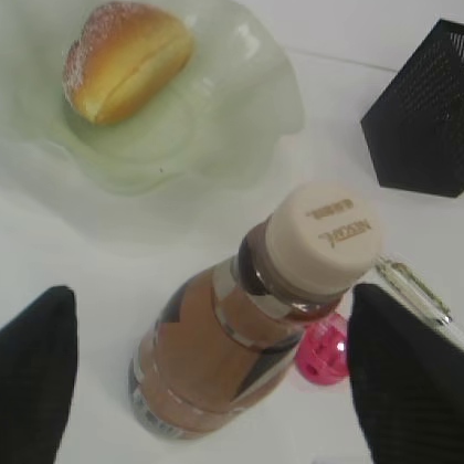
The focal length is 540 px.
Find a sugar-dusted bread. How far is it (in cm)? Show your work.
Position in the image: (133, 46)
Opposite edges: (86, 22), (154, 93)
Apparent size = √((154 − 86)² + (93 − 22)²) = 98 px
Physical size ≈ 6.0 cm
Depth = focal length × physical size ÷ apparent size = 540 × 6.0 ÷ 98 = 33.1 cm
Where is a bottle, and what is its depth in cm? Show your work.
Position in the image: (219, 348)
Opposite edges: (201, 272), (296, 348)
Apparent size = √((296 − 201)² + (348 − 272)²) = 122 px
Physical size ≈ 4.4 cm
Depth = focal length × physical size ÷ apparent size = 540 × 4.4 ÷ 122 = 19.5 cm
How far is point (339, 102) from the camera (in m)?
0.464
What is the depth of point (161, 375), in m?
0.220
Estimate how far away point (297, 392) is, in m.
0.299
